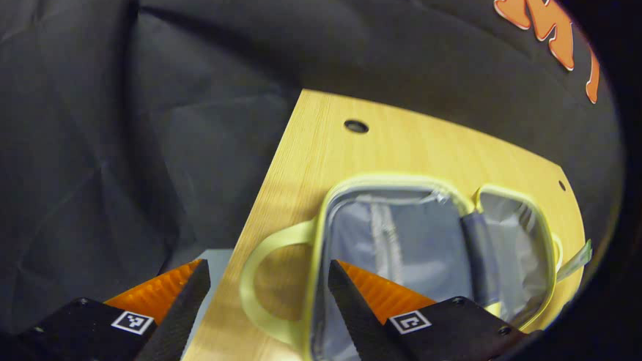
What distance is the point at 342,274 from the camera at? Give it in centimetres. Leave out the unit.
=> 13.8
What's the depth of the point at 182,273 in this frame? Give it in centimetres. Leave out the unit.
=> 11.3
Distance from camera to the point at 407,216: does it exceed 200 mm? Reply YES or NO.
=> YES.
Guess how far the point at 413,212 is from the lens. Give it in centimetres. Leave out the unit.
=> 30.0
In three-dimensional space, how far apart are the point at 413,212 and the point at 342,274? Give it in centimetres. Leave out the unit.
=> 19.8
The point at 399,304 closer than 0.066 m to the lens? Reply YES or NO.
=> NO.
